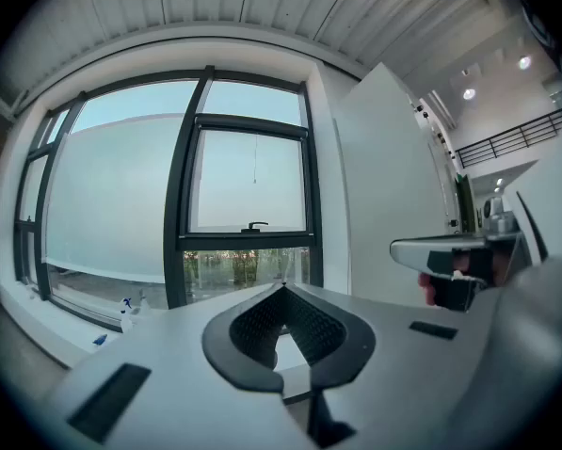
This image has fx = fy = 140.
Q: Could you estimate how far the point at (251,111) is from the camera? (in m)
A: Measured from the camera, the point at (251,111) is 0.967 m away.
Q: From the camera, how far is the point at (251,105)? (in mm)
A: The depth of the point at (251,105) is 970 mm.
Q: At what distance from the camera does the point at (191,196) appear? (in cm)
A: Along the camera's viewing axis, the point at (191,196) is 79.0 cm out.
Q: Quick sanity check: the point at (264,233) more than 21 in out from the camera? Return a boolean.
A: true
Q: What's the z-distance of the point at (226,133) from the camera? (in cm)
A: The point at (226,133) lies at roughly 89.5 cm from the camera.
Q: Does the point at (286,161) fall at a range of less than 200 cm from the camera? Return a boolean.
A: true
